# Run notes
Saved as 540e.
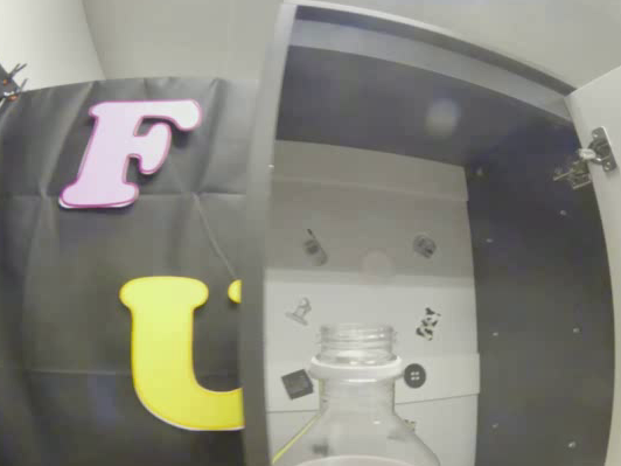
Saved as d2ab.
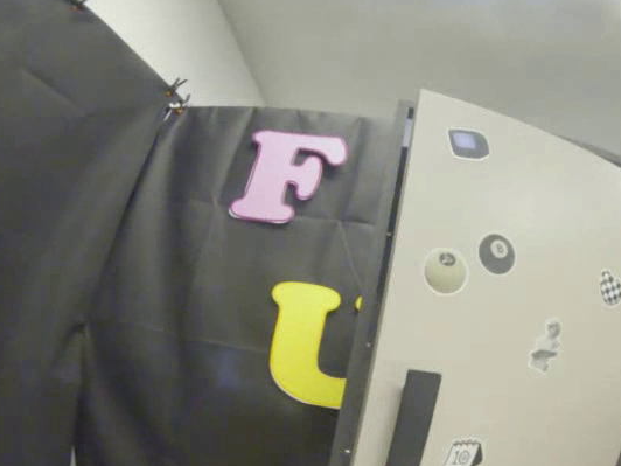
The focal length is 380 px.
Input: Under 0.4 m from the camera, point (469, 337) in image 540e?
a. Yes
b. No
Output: b
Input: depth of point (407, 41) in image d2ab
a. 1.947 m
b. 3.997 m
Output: a
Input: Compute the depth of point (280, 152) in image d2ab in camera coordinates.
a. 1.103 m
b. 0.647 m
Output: a
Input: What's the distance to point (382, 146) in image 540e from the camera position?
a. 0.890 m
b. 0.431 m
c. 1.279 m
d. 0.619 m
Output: d
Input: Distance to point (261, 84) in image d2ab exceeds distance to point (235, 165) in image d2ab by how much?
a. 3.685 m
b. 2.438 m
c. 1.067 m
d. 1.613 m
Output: d
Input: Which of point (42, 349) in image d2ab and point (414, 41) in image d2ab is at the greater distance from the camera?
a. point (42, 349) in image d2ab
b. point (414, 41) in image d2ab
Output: b
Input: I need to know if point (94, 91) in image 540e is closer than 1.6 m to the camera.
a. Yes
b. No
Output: a
